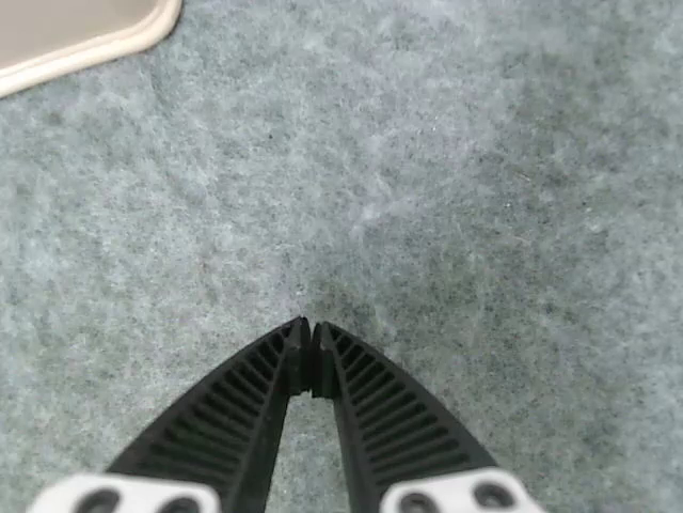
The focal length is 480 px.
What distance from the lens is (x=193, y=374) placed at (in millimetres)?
145

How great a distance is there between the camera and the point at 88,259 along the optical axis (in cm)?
15.0

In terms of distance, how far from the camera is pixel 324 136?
0.148 metres

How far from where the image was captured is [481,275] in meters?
0.141

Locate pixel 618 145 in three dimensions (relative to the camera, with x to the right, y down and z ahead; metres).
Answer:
(0.082, -0.031, 0.141)

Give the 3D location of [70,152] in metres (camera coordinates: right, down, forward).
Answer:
(-0.084, -0.032, 0.153)

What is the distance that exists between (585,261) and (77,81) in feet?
0.540

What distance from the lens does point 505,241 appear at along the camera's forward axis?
141mm

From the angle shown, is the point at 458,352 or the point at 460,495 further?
the point at 458,352

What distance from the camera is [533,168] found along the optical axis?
14.2 cm

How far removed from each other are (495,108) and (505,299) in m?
0.057

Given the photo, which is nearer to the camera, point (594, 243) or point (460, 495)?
point (460, 495)

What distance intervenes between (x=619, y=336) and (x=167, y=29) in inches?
6.41

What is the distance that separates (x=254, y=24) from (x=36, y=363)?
0.408 ft

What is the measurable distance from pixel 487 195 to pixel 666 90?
6.1cm

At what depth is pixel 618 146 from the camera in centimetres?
14.1

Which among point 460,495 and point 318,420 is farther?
point 318,420

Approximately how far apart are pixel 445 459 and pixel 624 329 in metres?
0.083

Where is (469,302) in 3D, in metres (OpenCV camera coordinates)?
(0.038, 0.014, 0.140)

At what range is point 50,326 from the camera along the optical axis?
0.149 metres

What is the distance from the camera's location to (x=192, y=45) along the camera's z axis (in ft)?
0.504
